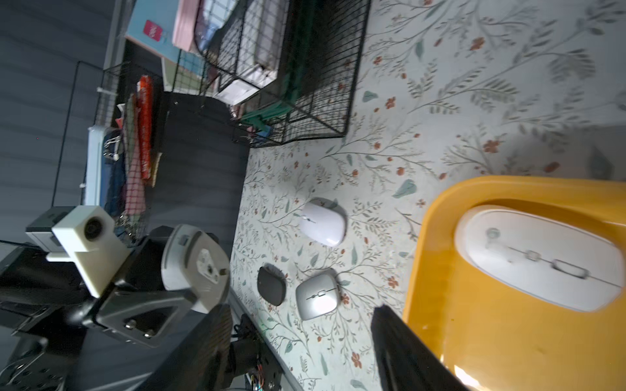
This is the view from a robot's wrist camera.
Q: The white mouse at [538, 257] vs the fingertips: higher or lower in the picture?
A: higher
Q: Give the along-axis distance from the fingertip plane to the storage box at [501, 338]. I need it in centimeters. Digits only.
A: 5.9
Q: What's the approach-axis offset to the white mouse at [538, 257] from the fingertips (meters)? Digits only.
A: 0.067
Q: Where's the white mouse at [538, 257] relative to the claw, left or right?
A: right
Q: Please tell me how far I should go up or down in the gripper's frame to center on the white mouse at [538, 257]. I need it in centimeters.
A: down: 2.9
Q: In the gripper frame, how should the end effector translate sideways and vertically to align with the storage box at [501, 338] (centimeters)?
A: right: 17.6, then down: 10.9
